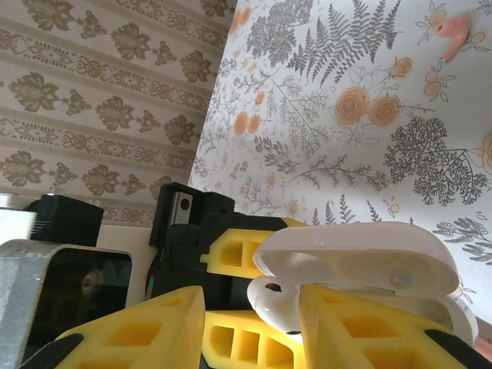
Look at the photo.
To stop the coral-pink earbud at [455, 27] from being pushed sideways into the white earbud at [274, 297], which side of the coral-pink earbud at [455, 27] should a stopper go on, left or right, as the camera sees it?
left
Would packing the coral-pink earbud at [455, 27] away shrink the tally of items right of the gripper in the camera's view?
yes
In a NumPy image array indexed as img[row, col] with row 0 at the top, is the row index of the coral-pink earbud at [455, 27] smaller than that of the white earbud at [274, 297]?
yes
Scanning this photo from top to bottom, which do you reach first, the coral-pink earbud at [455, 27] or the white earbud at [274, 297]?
the coral-pink earbud
